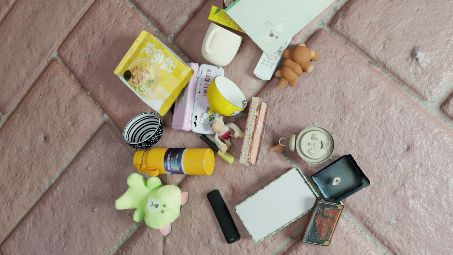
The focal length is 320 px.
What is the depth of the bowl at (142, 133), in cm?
97.3
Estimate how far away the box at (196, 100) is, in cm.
93.4
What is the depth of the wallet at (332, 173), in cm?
81.1
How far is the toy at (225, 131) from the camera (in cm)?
89.5
